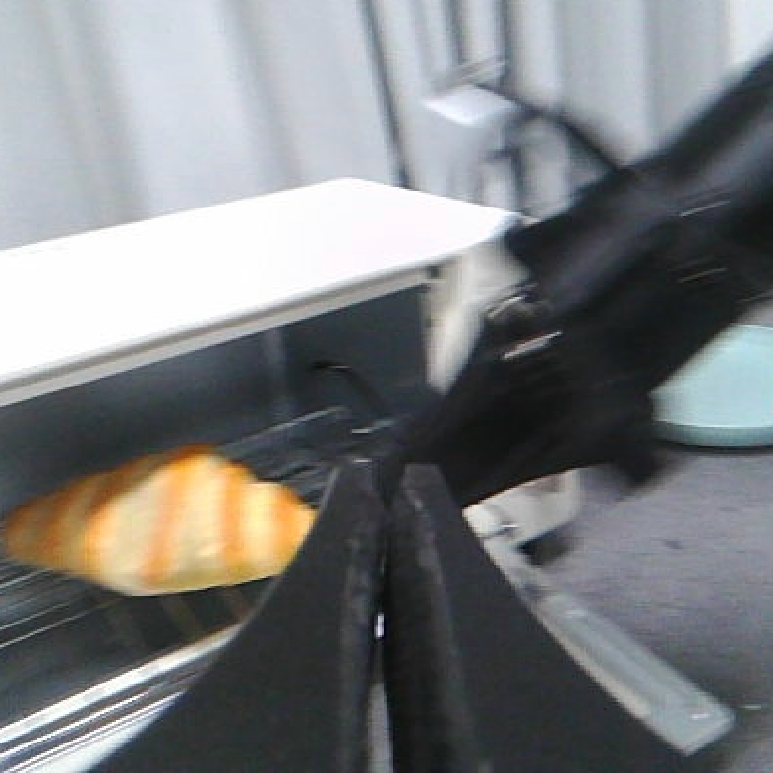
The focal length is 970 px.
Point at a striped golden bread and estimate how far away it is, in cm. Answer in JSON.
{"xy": [176, 522], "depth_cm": 41.7}
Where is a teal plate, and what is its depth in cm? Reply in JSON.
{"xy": [762, 388], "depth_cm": 72.8}
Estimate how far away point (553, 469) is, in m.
0.295
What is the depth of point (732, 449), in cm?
65.7
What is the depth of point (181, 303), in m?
0.418
